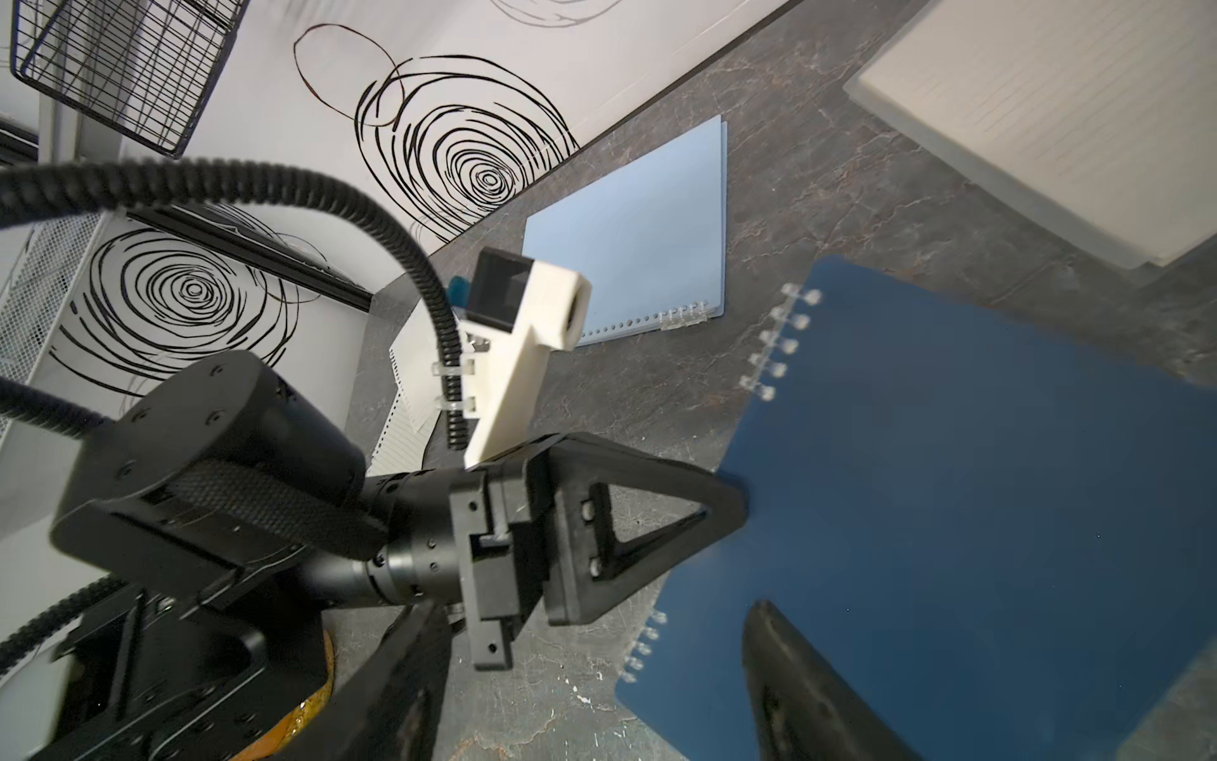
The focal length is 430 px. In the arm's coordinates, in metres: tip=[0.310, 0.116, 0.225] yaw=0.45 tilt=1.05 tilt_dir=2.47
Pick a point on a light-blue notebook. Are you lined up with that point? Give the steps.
Light-blue notebook: pixel (636, 231)
Where the gripper would land if lowered vertically: (818, 601)
Error right in the picture ≈ -0.104 m
Error up in the picture ≈ 0.307 m
Picture right, in the arm's axes = (cos(yaw), sin(yaw)) = (cos(0.45), sin(0.45)) = (0.900, 0.435)
Picture up, in the arm's axes = (-sin(yaw), cos(yaw)) = (-0.435, 0.900)
Move = error right × picture right + error up × picture up = -0.104 × (0.900, 0.435) + 0.307 × (-0.435, 0.900) = (-0.227, 0.231) m
Goal = tip + move = (0.310, 0.116) + (-0.227, 0.231) = (0.083, 0.347) m
Distance to move = √((-0.227)² + 0.231²) = 0.324 m
Lined up (within 0.02 m)? 0.324 ≥ 0.02, so no
